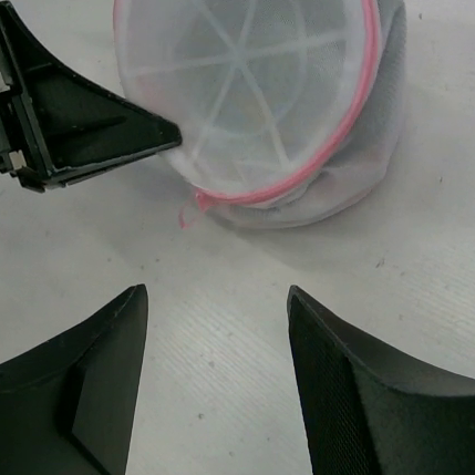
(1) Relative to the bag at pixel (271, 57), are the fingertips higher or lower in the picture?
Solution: Lower.
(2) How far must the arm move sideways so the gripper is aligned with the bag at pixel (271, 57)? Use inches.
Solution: Right by 1.2 inches.
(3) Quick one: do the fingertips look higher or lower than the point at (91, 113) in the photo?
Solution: Lower.
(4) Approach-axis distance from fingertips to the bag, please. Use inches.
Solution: 5.4 inches.
